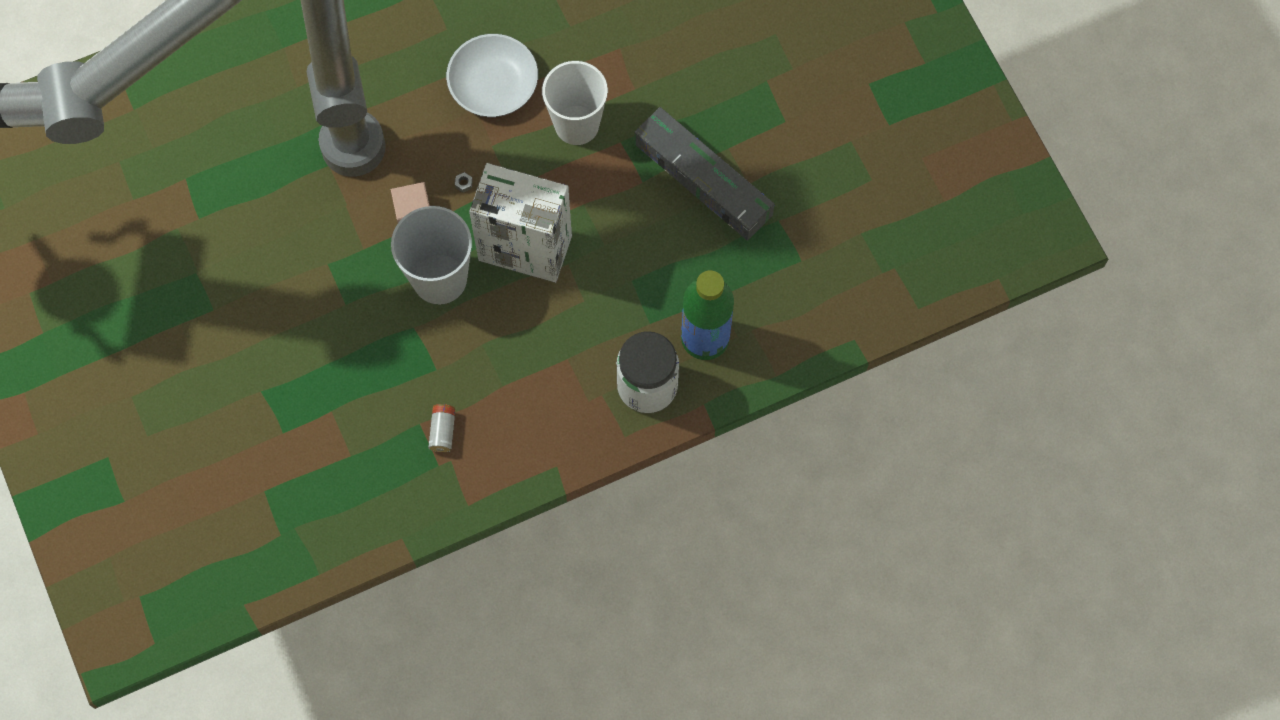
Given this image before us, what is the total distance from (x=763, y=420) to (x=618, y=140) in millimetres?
828

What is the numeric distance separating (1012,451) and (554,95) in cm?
109.6

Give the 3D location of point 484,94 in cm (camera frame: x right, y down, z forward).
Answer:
(-18.9, -32.3, 262.9)

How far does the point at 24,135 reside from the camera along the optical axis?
261.4 cm

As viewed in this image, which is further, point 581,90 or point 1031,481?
point 1031,481

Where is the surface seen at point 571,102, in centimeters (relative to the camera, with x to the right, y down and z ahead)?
(-8.3, -31.1, 261.6)

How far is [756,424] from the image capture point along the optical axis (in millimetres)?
3326

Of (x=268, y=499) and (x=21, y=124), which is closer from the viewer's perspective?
(x=21, y=124)

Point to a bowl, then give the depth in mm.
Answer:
(492,75), 2637 mm

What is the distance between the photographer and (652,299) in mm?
2548

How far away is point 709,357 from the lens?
2515mm

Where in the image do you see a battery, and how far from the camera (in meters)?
[442,428], 2.469 meters

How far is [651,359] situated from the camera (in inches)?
95.23

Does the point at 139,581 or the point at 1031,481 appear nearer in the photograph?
the point at 139,581

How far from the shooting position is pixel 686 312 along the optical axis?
2.41 metres

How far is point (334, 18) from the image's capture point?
2.26m

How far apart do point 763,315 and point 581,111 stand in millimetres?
339

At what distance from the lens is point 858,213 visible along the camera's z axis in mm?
2584

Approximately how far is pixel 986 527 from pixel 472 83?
113.6 centimetres
